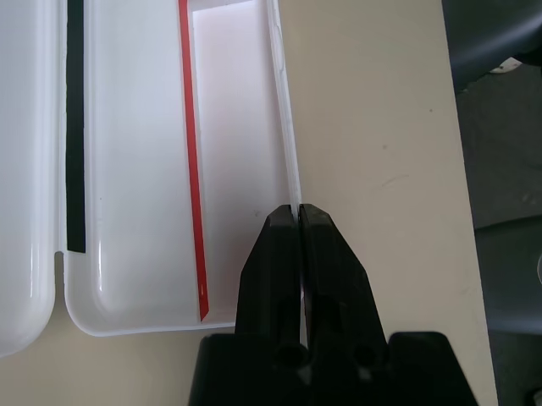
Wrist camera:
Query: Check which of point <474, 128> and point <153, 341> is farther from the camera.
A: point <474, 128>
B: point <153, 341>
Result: A: point <474, 128>
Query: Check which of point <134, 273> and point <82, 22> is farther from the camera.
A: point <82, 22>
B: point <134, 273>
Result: A: point <82, 22>
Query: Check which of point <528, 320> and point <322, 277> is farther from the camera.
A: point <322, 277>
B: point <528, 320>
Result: B: point <528, 320>
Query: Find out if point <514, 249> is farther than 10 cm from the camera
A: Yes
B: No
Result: A: Yes
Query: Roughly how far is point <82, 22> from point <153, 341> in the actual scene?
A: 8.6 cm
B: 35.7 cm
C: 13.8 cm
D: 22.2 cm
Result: C: 13.8 cm
